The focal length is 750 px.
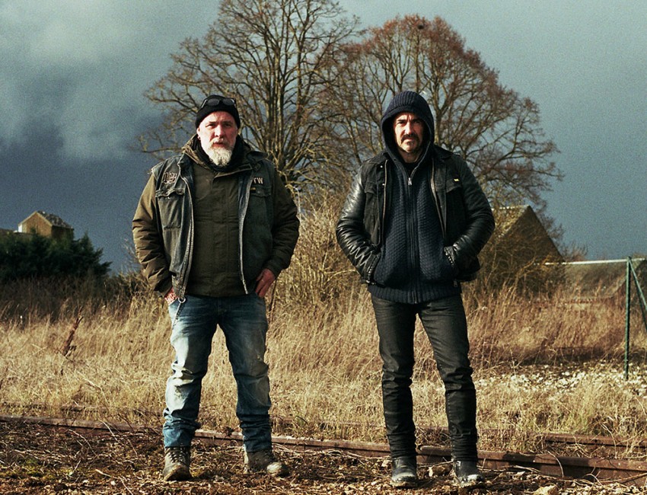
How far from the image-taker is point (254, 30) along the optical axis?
23.5m

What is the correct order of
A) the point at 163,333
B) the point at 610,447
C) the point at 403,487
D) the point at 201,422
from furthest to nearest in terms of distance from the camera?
the point at 163,333 > the point at 201,422 > the point at 610,447 > the point at 403,487

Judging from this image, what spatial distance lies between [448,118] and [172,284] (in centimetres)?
2102

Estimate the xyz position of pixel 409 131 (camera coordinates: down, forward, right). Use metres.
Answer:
(-0.68, 4.38, 0.50)

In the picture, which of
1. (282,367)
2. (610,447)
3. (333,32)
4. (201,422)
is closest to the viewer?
(610,447)

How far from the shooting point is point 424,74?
24812mm

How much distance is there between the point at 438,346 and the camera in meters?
4.36

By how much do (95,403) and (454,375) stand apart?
174 inches

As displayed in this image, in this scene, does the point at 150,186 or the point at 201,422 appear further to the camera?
the point at 201,422

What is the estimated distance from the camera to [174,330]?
4656 mm

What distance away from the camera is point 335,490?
14.6 ft

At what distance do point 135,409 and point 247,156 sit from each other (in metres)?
3.15

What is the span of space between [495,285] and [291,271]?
7616 millimetres

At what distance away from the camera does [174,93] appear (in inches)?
938

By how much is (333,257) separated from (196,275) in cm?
839

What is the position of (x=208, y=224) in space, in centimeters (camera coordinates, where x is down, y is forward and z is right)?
(-14, 462, -71)

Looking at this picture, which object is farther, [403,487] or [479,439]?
[479,439]

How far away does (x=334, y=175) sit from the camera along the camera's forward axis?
843 inches

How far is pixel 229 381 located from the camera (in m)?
7.52

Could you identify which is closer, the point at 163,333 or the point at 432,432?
the point at 432,432

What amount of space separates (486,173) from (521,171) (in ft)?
5.08

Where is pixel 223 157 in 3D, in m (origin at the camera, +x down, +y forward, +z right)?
(-0.56, 4.65, -0.62)

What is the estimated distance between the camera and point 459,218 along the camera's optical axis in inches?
174
